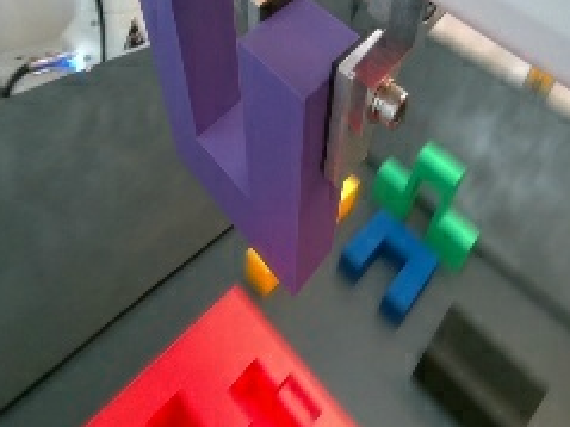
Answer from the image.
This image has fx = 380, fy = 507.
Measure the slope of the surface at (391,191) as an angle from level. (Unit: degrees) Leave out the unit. 89
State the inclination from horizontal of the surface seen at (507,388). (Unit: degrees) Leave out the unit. 51
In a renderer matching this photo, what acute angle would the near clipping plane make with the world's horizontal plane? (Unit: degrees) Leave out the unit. 47
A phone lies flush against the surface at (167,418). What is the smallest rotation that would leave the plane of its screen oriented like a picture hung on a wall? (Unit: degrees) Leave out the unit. 6
